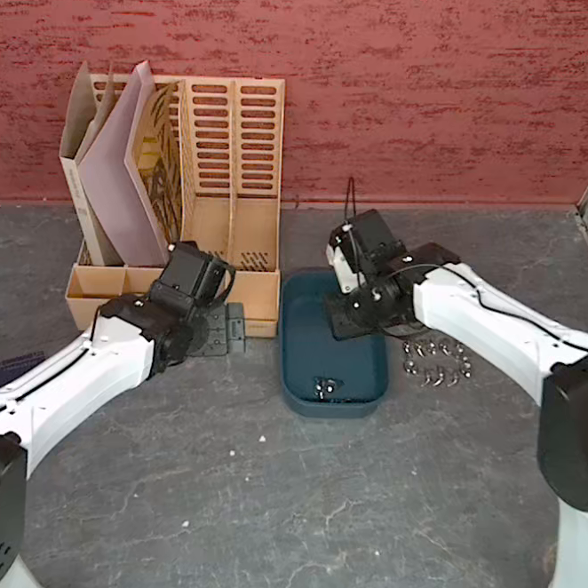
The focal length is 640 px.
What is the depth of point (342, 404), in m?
0.97
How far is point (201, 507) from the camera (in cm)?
87.7
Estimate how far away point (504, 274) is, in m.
1.15
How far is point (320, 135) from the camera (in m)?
1.14
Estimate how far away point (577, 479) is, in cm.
52.8
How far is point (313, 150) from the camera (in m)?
1.18
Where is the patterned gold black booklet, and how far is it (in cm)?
(159, 161), 102.2 cm
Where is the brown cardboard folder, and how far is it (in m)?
(85, 107), 0.985 m
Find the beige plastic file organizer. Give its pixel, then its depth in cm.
(208, 154), 117.4 cm
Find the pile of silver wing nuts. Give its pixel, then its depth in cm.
(323, 387), 97.8 cm
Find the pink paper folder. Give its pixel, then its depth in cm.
(129, 219), 102.4 cm
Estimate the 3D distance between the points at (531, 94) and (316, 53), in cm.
37.4
